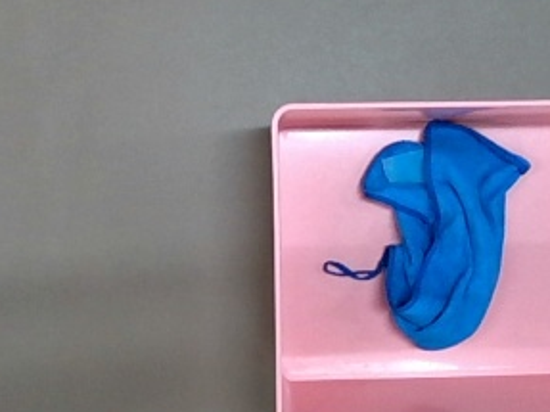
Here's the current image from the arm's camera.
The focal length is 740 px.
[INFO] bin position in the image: (497, 405)
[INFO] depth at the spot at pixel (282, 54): 62.0 centimeters
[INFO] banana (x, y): no banana in this image
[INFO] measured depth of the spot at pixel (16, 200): 61.5 centimeters
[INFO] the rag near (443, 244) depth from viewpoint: 61.8 centimeters
